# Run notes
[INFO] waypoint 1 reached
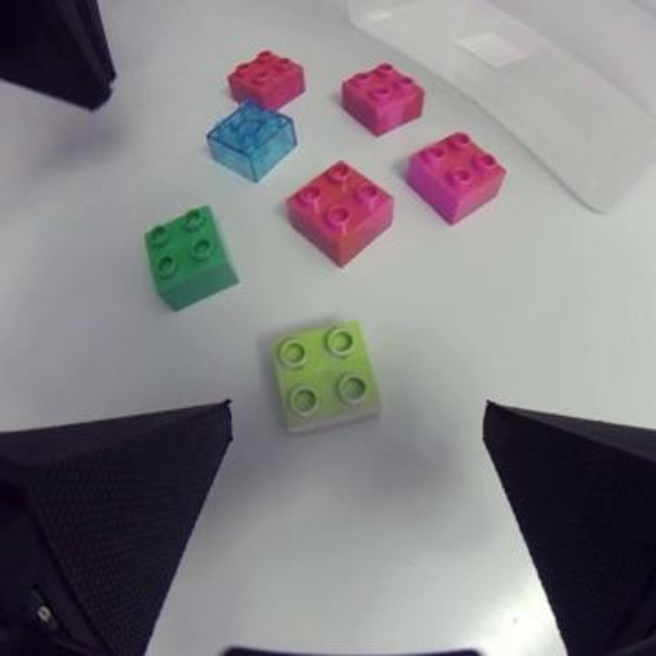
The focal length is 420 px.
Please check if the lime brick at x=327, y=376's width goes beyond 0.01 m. Yes.
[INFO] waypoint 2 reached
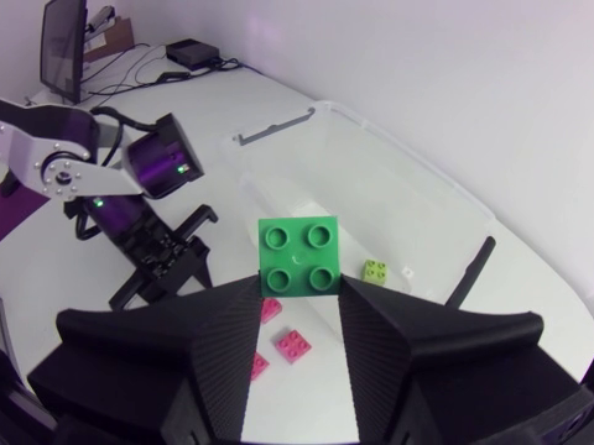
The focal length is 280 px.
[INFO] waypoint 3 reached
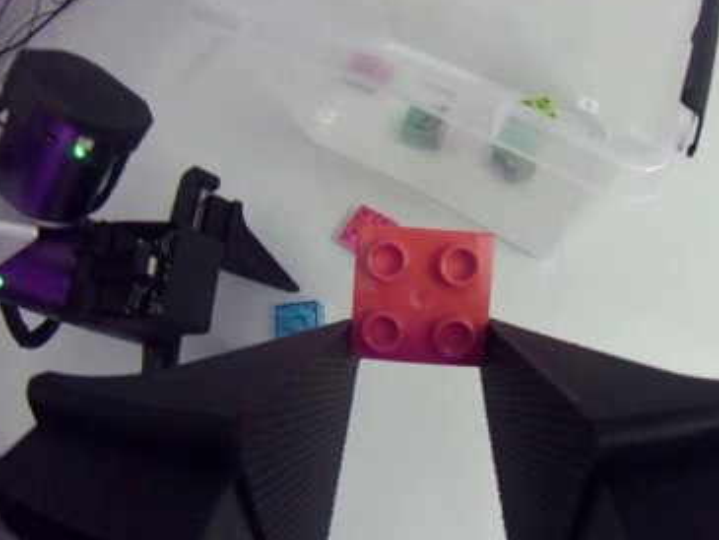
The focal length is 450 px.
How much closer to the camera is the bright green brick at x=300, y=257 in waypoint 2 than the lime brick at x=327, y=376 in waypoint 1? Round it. 0.03 m.
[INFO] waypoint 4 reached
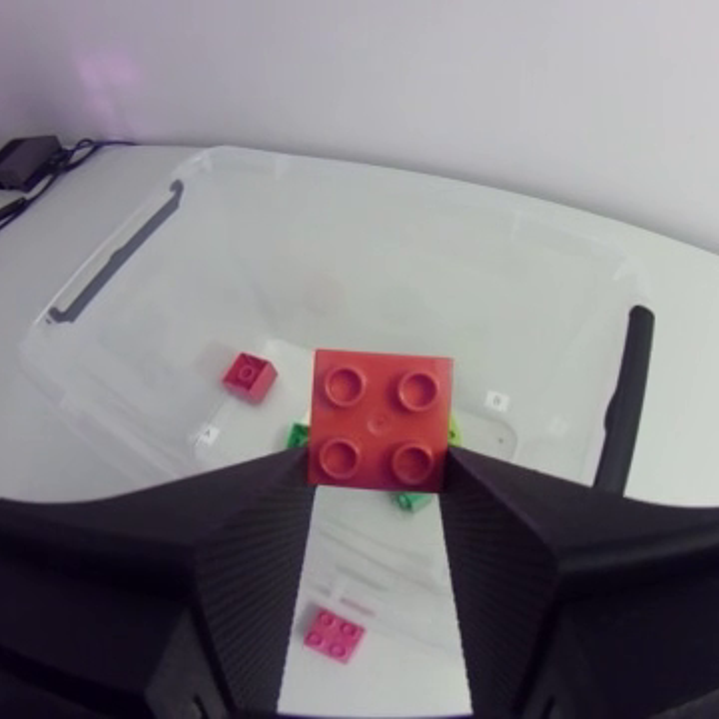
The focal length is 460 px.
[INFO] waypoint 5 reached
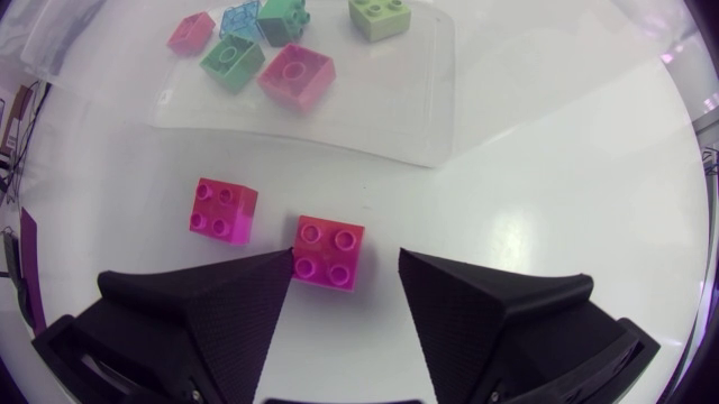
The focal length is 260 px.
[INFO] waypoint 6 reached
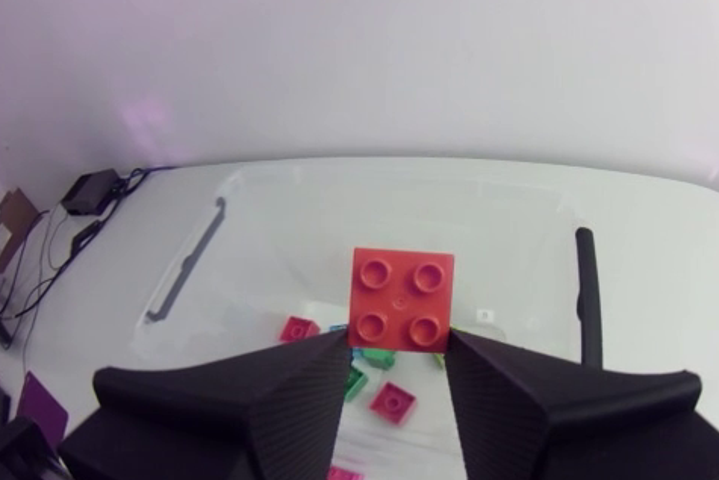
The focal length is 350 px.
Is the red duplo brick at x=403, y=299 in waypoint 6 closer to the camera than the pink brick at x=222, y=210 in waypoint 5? Yes.
